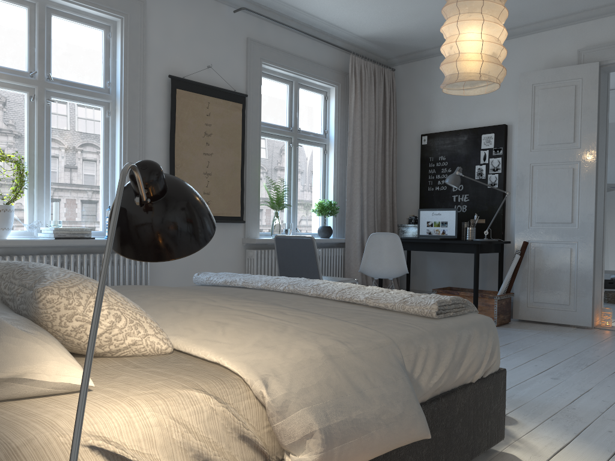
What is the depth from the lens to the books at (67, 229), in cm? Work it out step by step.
Opposite edges: (40, 229), (93, 228)
True size across the view ≈ 35.4 cm
Apparent size = √((93 - 40)² + (229 - 228)²) = 53 px
Focal length ≈ 530 px
Depth = focal length · true size / apparent size = 530 · 35.4 / 53 = 354.0 cm
